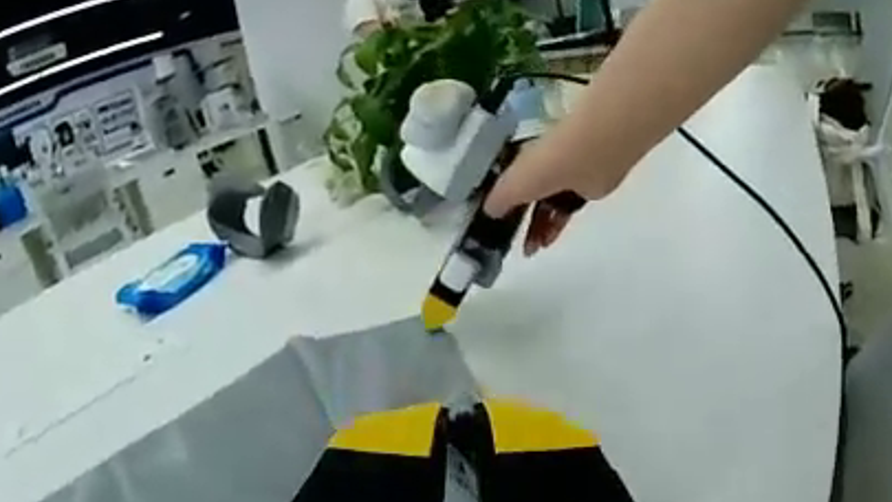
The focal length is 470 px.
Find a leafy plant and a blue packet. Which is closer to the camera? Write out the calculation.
Leafy plant: at (483, 40), depth ≈ 67.6 cm
Blue packet: at (175, 280), depth ≈ 54.4 cm
Depths: 54.4 < 67.6
Closer to the camera: blue packet
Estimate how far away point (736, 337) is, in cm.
29.5
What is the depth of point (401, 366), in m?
0.350
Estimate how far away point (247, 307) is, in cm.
49.1
